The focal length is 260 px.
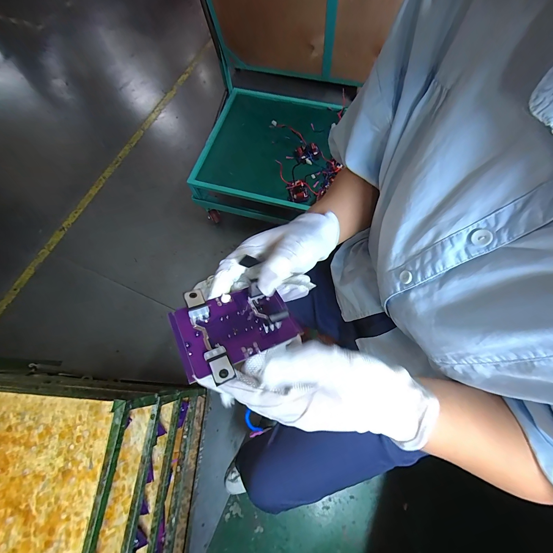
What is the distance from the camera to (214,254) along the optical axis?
116.1cm

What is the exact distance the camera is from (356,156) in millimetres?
307

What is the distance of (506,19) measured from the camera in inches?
6.37

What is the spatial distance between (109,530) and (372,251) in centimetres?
66.4

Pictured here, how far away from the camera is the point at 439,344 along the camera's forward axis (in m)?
0.228

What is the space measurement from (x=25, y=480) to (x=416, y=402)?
57.8cm

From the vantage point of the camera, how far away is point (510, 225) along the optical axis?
0.179 meters

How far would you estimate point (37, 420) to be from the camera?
16.63 inches

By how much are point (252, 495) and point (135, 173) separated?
5.041ft

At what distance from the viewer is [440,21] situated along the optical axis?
197 millimetres

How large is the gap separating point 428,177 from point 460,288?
95mm

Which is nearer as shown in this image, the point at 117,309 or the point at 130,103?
the point at 117,309

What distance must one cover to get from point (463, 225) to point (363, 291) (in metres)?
0.184

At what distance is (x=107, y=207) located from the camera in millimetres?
1271

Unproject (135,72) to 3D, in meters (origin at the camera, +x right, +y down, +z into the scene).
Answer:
(-0.918, -1.326, 1.666)

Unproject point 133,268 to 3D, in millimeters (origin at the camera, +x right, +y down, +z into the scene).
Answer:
(-643, -36, 1150)

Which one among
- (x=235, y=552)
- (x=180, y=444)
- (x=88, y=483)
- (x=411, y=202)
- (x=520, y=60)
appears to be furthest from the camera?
(x=235, y=552)

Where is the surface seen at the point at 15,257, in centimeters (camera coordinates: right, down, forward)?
(-121.1, -8.8, 118.9)

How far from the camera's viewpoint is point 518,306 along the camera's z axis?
175 mm

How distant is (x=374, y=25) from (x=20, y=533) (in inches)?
54.48

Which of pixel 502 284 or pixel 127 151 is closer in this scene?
pixel 502 284

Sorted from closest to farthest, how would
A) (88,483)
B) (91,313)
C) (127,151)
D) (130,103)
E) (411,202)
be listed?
(411,202)
(88,483)
(91,313)
(127,151)
(130,103)

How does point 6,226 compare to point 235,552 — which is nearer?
point 235,552
